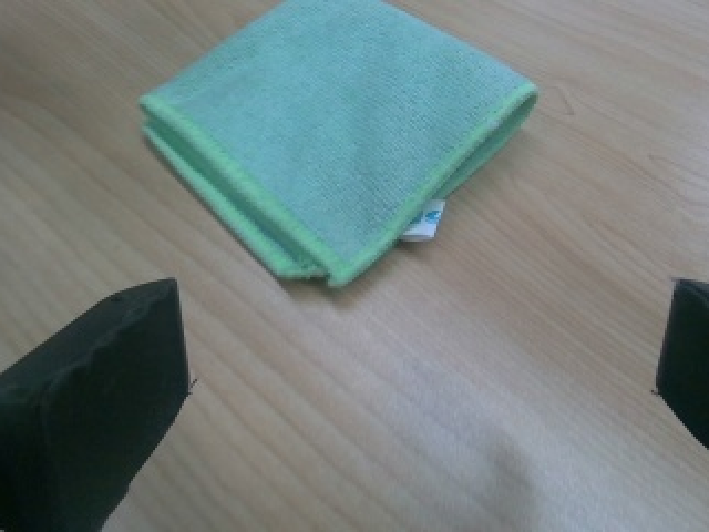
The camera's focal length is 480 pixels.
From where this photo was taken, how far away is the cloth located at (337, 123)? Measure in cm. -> Approx. 19.1 cm
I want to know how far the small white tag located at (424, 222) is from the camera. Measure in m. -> Approx. 0.178 m
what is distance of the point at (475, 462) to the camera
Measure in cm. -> Approx. 14.6 cm
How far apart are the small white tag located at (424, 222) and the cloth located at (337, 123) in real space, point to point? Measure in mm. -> Approx. 53 mm
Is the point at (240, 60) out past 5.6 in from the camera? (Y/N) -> Y
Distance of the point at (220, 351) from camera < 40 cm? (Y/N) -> Y
